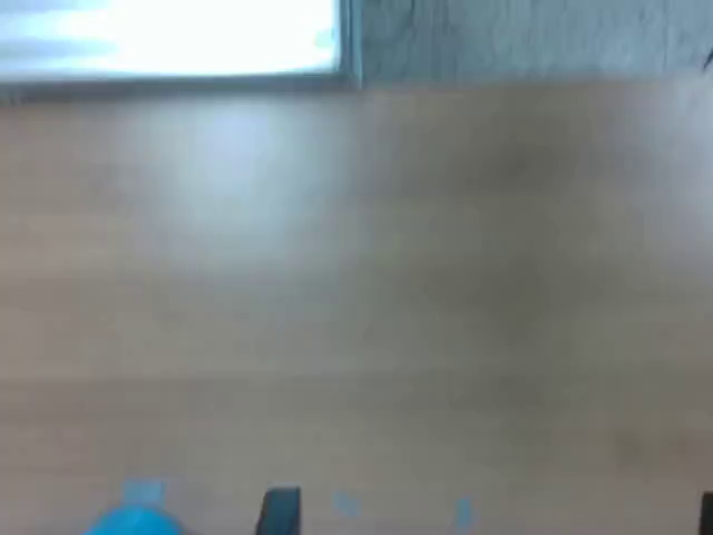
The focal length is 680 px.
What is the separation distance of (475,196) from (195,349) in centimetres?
24.4

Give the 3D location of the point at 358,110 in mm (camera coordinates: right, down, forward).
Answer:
(2, -118, 506)

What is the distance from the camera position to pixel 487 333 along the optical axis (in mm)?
520

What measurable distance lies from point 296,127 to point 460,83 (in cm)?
12.5

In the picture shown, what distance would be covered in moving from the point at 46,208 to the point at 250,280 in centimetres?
16.3

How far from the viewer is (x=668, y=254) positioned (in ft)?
1.67

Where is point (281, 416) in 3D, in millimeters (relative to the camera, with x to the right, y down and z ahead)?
(-58, 115, 532)

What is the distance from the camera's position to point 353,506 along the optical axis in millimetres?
537

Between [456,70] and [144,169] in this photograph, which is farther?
[456,70]

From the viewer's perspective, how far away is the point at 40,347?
20.99 inches

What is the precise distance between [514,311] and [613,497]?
164mm

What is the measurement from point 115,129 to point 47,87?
2.08 inches

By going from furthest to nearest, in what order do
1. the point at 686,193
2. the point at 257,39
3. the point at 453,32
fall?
the point at 453,32 → the point at 686,193 → the point at 257,39

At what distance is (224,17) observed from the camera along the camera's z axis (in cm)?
45.0

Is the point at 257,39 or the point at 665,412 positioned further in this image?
the point at 665,412

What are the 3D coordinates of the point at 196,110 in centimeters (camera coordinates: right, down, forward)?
(-11.8, -11.9, 51.0)

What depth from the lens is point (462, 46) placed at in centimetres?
126.4

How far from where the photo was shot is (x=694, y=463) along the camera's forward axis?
52.5cm

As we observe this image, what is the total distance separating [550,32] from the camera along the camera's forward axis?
4.133ft

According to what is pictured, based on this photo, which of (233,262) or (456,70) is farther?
(456,70)

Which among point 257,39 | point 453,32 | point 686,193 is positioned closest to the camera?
point 257,39

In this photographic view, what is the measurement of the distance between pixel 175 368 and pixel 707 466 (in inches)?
16.35

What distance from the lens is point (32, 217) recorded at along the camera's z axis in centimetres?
52.3
